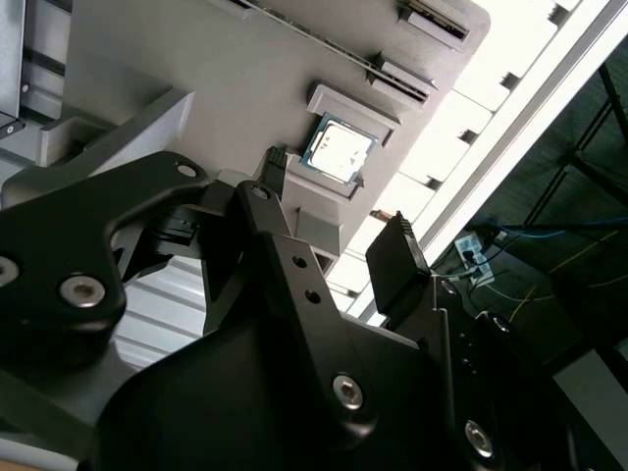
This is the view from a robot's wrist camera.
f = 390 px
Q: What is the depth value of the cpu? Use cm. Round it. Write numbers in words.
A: twenty-four centimetres
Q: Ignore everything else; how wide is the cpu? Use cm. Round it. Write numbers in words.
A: four centimetres
